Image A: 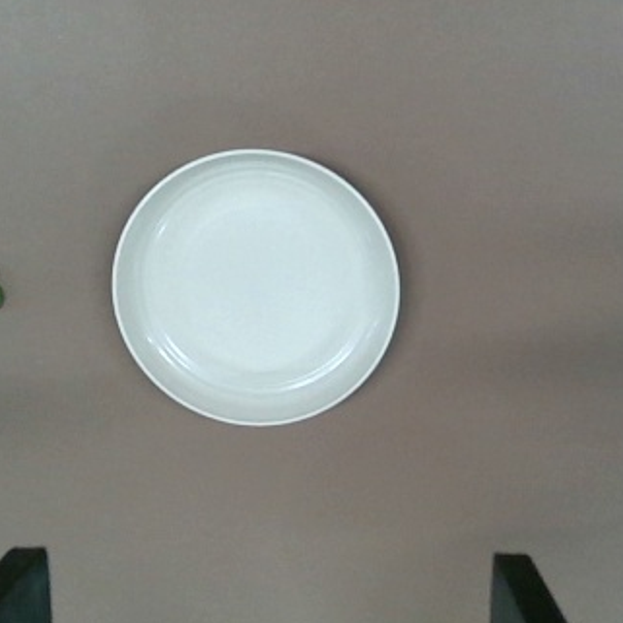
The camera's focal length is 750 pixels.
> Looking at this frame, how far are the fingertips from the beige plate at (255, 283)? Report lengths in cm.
Estimated at 38.1 cm.
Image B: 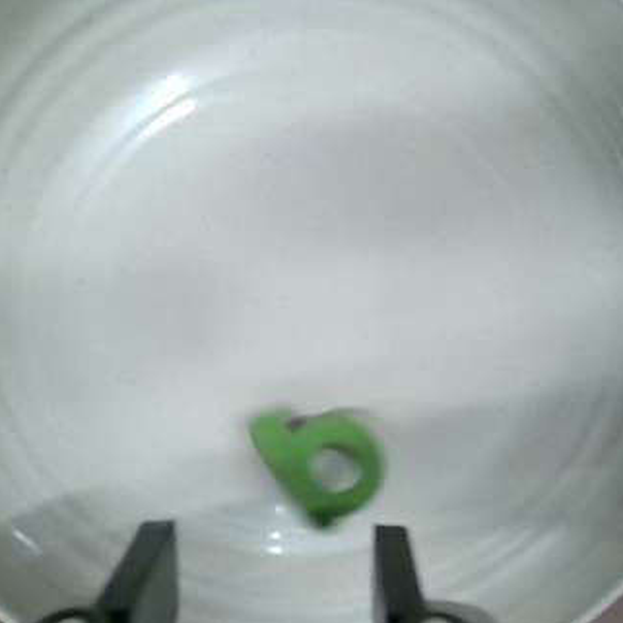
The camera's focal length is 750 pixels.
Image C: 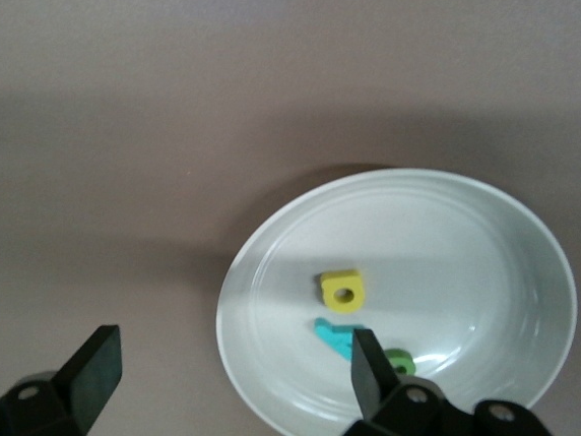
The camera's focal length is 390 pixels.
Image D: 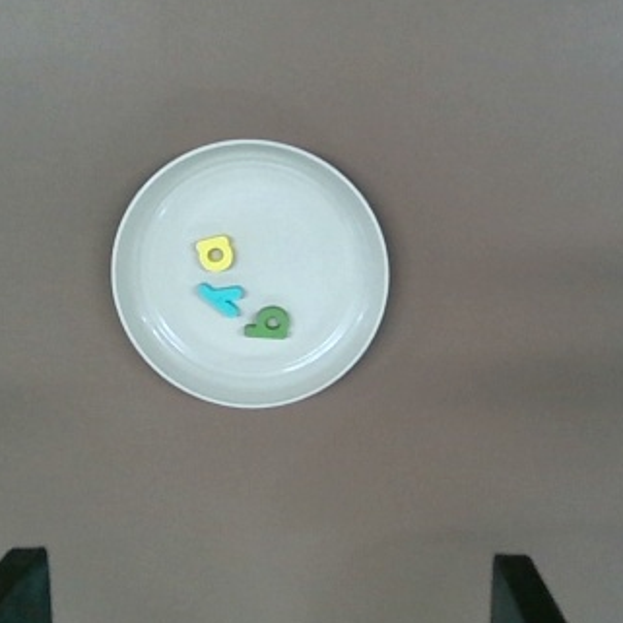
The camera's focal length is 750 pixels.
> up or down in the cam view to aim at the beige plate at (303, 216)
Up, in its own frame.
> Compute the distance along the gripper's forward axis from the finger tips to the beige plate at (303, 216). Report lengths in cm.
I'd say 39.4 cm.
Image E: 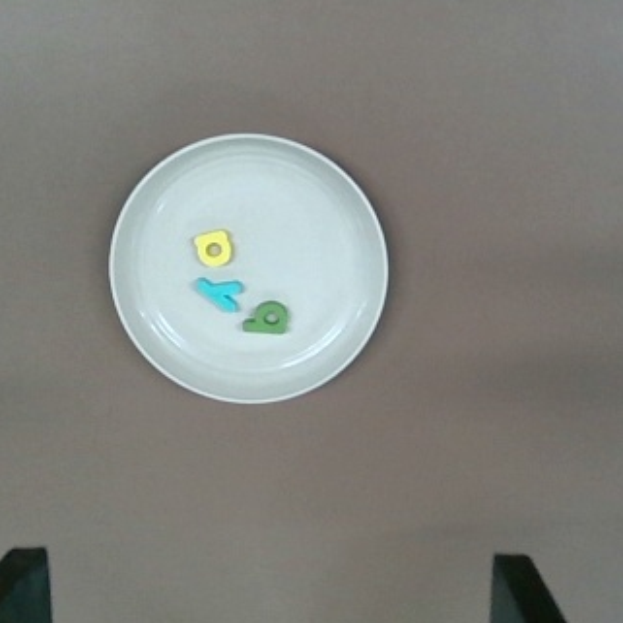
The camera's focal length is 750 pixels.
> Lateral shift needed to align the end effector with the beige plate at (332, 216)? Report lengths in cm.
Just about 1.9 cm to the right.
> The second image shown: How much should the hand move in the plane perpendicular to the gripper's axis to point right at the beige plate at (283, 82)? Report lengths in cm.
0.2 cm to the right and 10.6 cm up in the end effector's frame.
